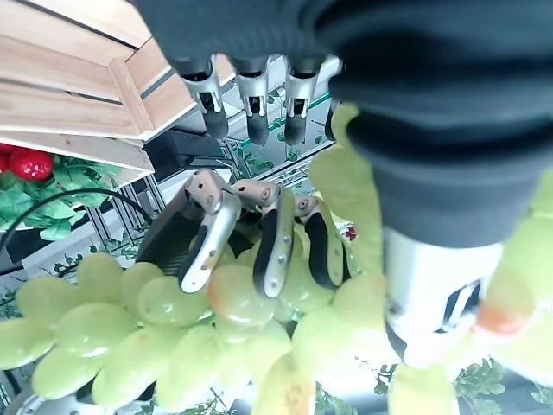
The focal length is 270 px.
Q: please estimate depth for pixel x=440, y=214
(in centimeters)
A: I'd say 5.3 cm.
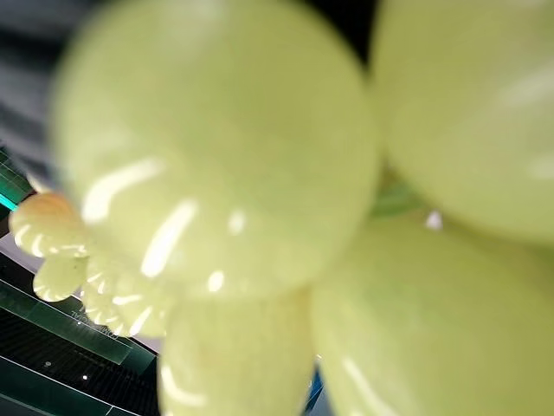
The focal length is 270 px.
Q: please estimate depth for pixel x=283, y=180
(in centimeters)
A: I'd say 4.5 cm.
